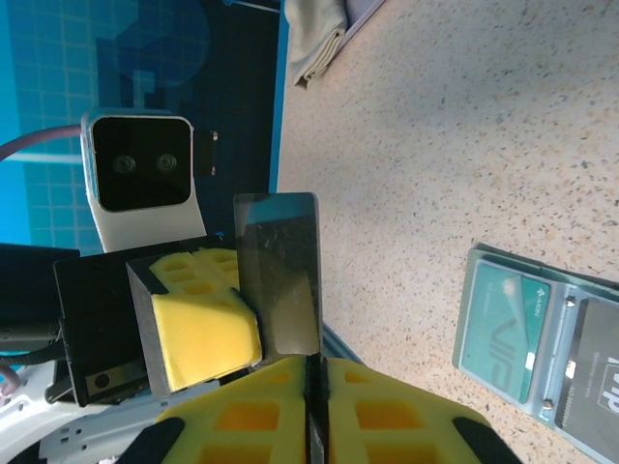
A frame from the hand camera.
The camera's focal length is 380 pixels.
Want the teal card at (503,324) closer to the image centre? Push it from which side, right or left?
Options: left | right
right
If the dark card at (590,359) were removed, would the number of items to the right of the gripper, from the camera's view, go down?
Options: no | yes
yes
Which half of the photo could be discarded by mistake without losing the dark card at (590,359), right or left?
Options: right | left
left
